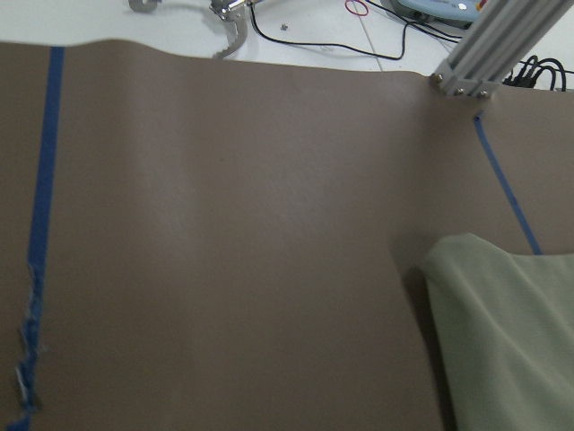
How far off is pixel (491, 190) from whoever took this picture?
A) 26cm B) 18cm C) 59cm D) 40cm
D)
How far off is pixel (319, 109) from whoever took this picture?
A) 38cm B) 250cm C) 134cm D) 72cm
A)
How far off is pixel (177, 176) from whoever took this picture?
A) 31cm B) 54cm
A)
